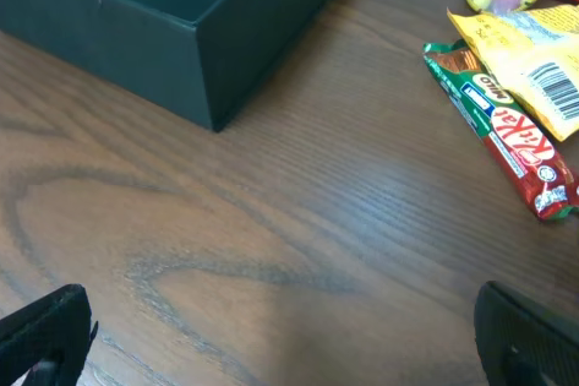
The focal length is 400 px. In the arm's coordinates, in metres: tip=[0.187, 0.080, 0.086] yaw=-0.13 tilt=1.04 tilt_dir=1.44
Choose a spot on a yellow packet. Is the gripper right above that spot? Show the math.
Yellow packet: pixel (572, 65)
Where the gripper would land: (275, 374)
Error right in the image ≈ 0.168 m
Error up in the image ≈ 0.155 m
Image right, in the arm's axes = (cos(yaw), sin(yaw)) = (cos(-0.13), sin(-0.13)) = (0.992, -0.130)
Image up, in the arm's axes = (-sin(yaw), cos(yaw)) = (0.130, 0.992)
Move = error right * image right + error up * image up = 0.168 * (0.992, -0.130) + 0.155 * (0.130, 0.992) = (0.187, 0.132) m
Target = tip + move = (0.187, 0.080) + (0.187, 0.132) = (0.374, 0.212) m
Length of the move = sqrt(0.187^2 + 0.132^2) = 0.229 m
Lined up (within 0.02 m)? 0.229 >= 0.02, so no
